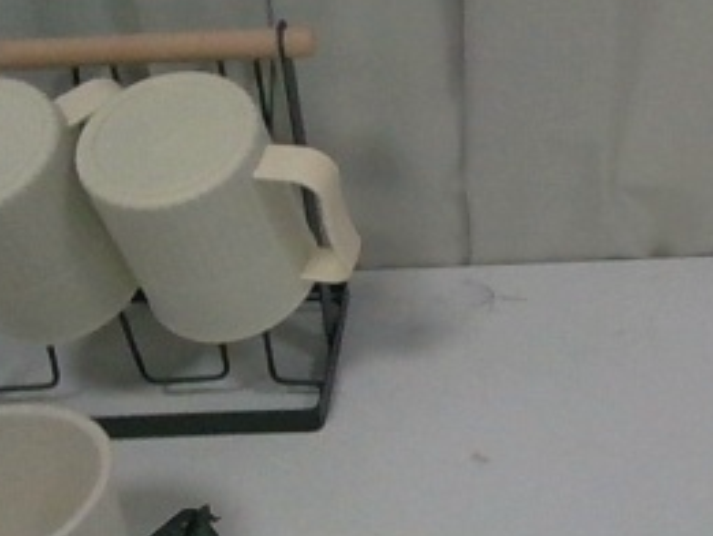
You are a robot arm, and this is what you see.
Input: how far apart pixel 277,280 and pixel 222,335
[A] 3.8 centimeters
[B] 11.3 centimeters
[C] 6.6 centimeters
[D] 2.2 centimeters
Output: A
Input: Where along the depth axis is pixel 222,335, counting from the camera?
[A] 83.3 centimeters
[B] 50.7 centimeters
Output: B
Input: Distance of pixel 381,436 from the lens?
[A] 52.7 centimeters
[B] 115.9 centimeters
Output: A
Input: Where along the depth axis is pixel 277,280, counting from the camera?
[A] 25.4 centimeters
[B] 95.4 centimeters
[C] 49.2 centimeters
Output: C
